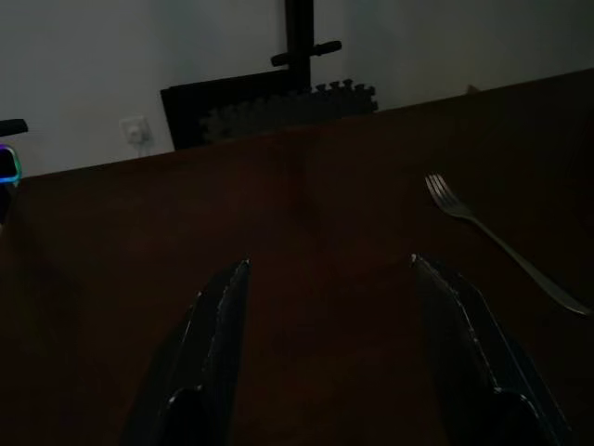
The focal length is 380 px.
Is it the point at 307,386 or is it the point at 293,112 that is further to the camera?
the point at 293,112

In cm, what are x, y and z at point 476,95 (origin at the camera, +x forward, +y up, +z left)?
(56.9, 19.3, -27.0)

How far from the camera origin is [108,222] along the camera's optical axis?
348mm

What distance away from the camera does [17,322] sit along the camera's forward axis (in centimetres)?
26.2

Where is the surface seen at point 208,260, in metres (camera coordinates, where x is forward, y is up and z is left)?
(0.306, -0.031, 0.074)

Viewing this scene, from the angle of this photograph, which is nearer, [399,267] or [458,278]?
[458,278]

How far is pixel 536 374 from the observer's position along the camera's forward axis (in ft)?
0.23

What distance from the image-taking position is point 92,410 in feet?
0.70

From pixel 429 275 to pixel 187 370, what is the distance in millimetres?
65

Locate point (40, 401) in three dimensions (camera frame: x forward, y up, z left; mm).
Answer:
(219, -104, 151)

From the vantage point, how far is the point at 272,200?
37.0 cm

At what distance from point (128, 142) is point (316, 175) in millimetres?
907

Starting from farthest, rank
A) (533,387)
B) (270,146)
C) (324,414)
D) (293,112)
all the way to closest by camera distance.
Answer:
(293,112) → (270,146) → (324,414) → (533,387)

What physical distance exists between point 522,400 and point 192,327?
0.06m

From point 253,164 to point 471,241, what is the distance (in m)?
0.24

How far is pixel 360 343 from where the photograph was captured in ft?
0.79

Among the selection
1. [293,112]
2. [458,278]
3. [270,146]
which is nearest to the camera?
[458,278]

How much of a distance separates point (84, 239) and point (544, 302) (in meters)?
0.37

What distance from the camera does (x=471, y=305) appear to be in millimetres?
84

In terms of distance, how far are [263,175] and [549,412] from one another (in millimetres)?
363

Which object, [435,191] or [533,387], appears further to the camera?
[435,191]

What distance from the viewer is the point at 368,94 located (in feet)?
3.57

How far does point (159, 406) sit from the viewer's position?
6.5cm
